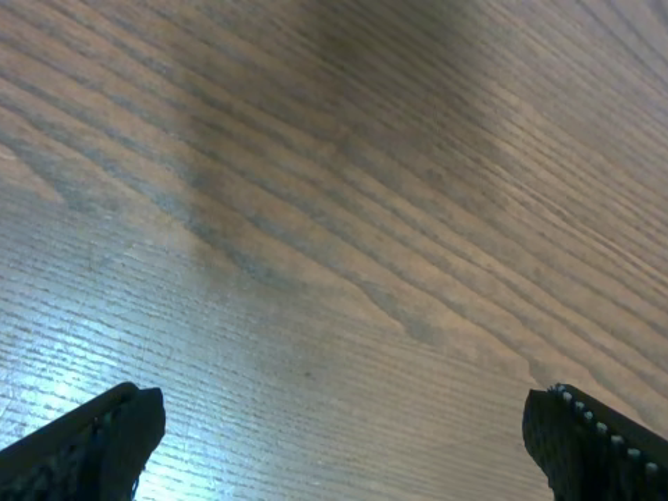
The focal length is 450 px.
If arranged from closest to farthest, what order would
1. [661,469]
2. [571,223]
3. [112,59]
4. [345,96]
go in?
[661,469], [112,59], [345,96], [571,223]

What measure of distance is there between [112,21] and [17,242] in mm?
95

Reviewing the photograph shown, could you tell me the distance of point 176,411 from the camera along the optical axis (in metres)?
0.20

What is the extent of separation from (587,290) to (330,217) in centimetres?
16.0

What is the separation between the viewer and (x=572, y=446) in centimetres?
8.3

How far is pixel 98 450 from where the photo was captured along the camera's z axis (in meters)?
0.08

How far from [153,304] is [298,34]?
0.13 m

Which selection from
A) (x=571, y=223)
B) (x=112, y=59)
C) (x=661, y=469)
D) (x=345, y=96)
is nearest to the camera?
(x=661, y=469)

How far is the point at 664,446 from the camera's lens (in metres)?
0.07

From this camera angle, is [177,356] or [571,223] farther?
[571,223]

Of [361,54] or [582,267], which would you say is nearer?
[361,54]

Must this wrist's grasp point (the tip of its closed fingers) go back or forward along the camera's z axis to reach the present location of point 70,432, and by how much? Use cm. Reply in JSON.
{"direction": "back", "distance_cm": 2.3}

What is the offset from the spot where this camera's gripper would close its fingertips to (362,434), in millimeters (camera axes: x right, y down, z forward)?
(13, 58, 129)

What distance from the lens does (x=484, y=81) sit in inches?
8.94

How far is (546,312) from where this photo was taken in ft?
0.82

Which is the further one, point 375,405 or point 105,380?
point 375,405

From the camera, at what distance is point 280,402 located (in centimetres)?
21.2

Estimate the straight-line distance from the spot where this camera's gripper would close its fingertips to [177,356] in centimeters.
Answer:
12.4

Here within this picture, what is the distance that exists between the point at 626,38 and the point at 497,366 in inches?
7.85

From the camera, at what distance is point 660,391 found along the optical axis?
0.28 metres

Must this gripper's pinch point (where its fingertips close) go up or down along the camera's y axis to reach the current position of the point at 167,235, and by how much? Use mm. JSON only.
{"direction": "up", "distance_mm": 40}

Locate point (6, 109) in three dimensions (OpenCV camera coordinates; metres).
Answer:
(-0.124, -0.054, 0.173)

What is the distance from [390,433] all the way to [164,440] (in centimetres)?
10.7

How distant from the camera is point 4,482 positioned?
0.194 ft

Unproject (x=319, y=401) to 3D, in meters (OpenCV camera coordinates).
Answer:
(-0.007, 0.072, 0.217)

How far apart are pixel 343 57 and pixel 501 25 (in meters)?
0.09

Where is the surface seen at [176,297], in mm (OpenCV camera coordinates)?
(-67, 20, 195)
